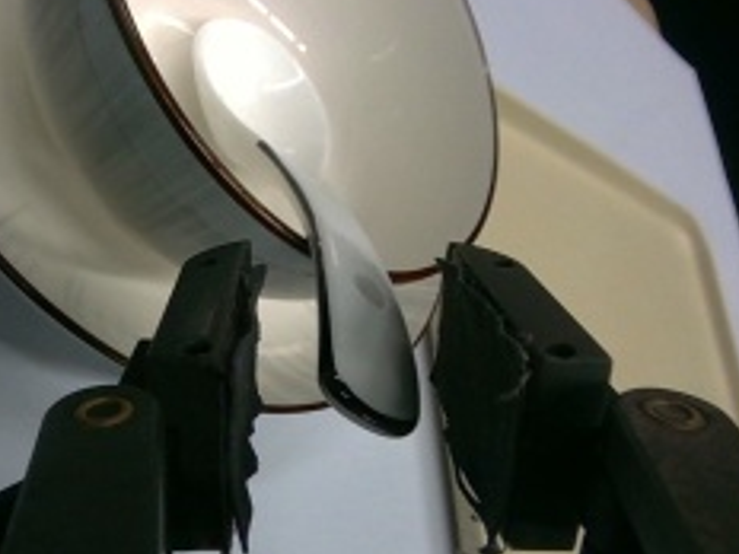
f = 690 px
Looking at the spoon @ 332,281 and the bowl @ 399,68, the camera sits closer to the spoon.
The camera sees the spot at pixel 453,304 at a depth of 9.9 cm.
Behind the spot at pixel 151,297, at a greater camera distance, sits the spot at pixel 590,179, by 29.6 cm.
